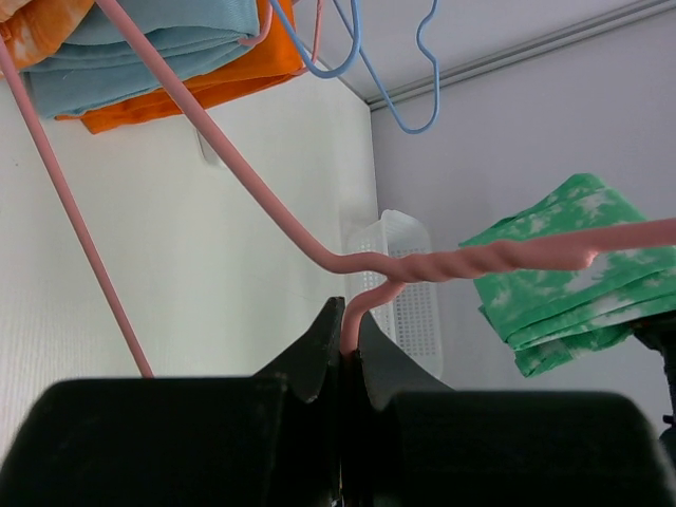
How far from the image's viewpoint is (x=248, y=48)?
30.4 centimetres

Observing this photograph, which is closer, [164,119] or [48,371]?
[48,371]

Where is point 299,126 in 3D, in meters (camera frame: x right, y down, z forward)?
(-0.081, -0.235, 0.757)

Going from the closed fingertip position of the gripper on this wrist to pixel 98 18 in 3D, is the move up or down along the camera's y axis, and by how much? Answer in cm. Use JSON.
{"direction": "up", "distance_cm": 19.3}

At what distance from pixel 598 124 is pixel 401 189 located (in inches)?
17.18

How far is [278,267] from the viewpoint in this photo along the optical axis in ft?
2.117

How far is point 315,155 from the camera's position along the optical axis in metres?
0.791

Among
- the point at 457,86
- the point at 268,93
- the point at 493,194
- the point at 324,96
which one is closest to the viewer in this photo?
the point at 268,93

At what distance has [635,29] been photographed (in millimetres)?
814

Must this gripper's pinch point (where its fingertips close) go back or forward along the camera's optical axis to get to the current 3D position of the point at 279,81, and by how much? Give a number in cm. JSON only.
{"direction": "forward", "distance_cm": 22.0}

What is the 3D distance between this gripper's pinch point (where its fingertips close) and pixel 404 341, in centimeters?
85.2

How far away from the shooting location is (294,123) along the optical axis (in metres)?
0.744

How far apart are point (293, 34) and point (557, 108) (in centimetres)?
75.1

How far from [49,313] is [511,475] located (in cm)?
43.0

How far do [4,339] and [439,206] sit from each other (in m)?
0.843

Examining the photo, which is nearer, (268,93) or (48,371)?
(48,371)

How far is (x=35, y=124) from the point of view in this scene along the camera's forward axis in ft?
1.182

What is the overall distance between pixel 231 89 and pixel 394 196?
2.264 feet

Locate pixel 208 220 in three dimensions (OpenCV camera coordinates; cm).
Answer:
(-17.5, -4.4, 53.5)

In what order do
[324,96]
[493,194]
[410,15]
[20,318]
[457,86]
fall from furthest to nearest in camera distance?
[457,86]
[493,194]
[324,96]
[410,15]
[20,318]

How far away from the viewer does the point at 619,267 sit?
466 millimetres

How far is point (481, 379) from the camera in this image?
898 millimetres

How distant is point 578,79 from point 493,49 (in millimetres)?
190

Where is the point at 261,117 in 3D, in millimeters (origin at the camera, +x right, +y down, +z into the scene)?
(-132, -220, 662)

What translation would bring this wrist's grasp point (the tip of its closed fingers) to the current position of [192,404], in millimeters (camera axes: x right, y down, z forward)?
(-13, -7, -117)

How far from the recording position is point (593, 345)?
1.707ft
